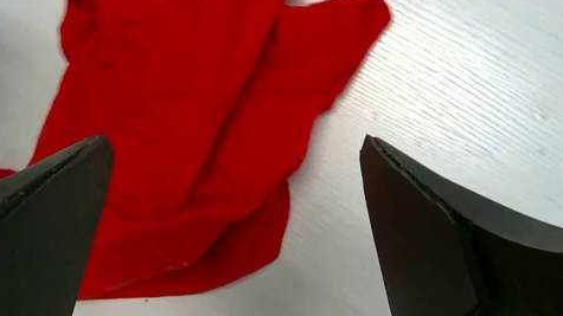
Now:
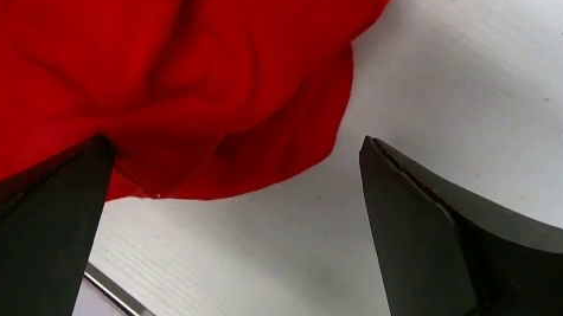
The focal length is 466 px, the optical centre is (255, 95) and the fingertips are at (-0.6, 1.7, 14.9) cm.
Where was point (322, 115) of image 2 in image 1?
[273, 228]
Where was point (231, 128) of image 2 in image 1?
[230, 218]
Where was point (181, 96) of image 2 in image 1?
[203, 203]
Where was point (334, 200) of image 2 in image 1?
[281, 295]
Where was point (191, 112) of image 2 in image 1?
[211, 210]
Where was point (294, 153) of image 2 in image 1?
[256, 254]
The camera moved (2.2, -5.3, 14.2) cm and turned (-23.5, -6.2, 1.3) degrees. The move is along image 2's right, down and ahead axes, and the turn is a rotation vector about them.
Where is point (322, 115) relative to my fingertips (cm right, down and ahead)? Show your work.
Match in image 1: (273, 228)
Lens distortion: small
With the camera's turn undone = (273, 228) rotated by (23.5, 6.2, -1.3) degrees = (324, 32)
Parallax in y = 32 − 115 = -83 px
Pixels from centre = 32 − 95 = -63 px
Depth = (focal length × move down − pixels from centre × move ahead) / parallax = (466 × (-5.3) − (-63) × 14.2) / (-83) = (-2469.8 − (-894.6)) / (-83) = -1575.2 / (-83) = 19.0 cm
Right of the camera = (x − centre x) × depth / focal length = (322 − 255) × 19.0 / 466 = 2.7 cm
Down from the camera = (y − centre y) × depth / focal length = (115 − 95) × 19.0 / 466 = 0.8 cm
Offset = (right, down, depth) − fingertips = (2.7, 0.8, 19.0) − (-0.6, 1.7, 14.9) = (3.3, -0.9, 4.1) cm
If I closed now, would that point be between the fingertips? no
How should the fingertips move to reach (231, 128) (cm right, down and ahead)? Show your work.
Match in image 1: (230, 218)
Lens distortion: small
With the camera's turn undone = (230, 218) rotated by (23.5, 6.2, -1.3) degrees = (282, 23)
Parallax in y = 23 − 128 = -105 px
Pixels from centre = 23 − 95 = -72 px
Depth = (focal length × move down − pixels from centre × move ahead) / parallax = (466 × (-5.3) − (-72) × 14.2) / (-105) = (-2469.8 − (-1022.4)) / (-105) = -1447.4 / (-105) = 13.8 cm
Right of the camera = (x − centre x) × depth / focal length = (231 − 255) × 13.8 / 466 = -0.7 cm
Down from the camera = (y − centre y) × depth / focal length = (128 − 95) × 13.8 / 466 = 1.0 cm
Offset = (right, down, depth) − fingertips = (-0.7, 1.0, 13.8) − (-0.6, 1.7, 14.9) = (-0.1, -0.7, -1.1) cm
If I closed now, would that point be between the fingertips? maybe
